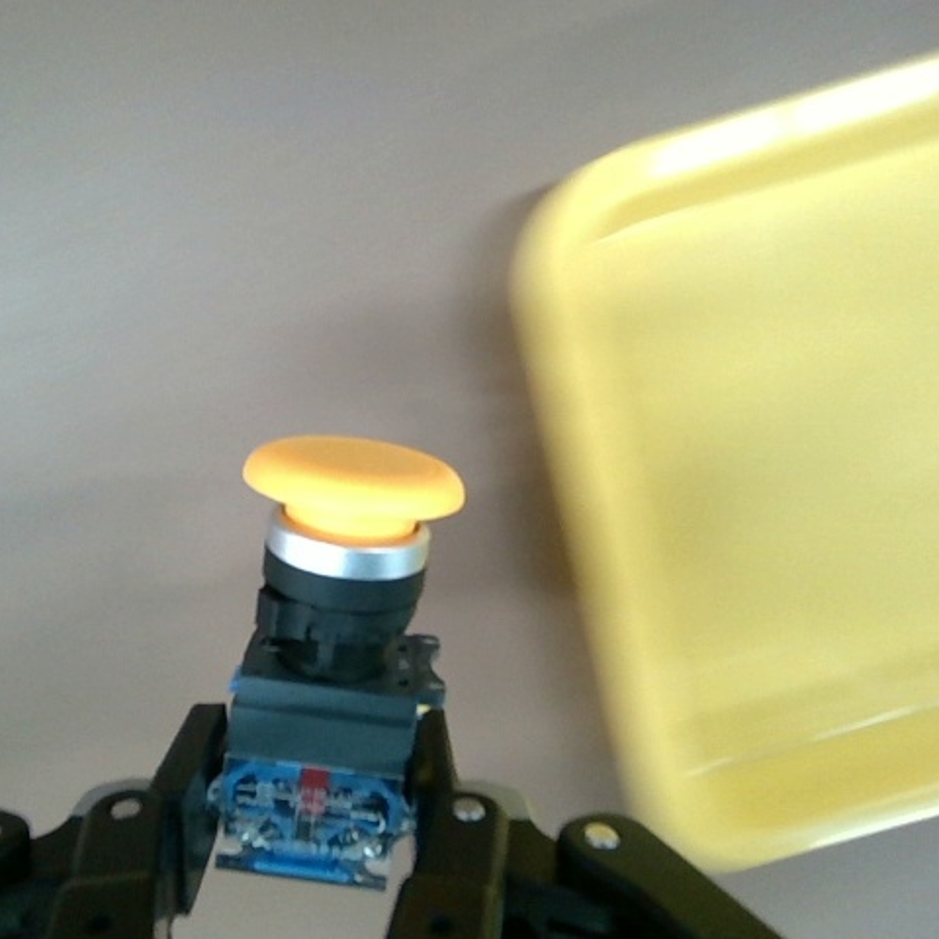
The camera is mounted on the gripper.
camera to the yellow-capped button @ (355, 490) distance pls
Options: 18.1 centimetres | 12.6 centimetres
12.6 centimetres
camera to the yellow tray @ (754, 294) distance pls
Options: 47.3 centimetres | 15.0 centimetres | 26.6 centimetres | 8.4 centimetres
26.6 centimetres
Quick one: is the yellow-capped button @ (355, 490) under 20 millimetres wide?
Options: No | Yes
No
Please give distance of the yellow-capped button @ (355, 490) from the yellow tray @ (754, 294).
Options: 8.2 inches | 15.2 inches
8.2 inches
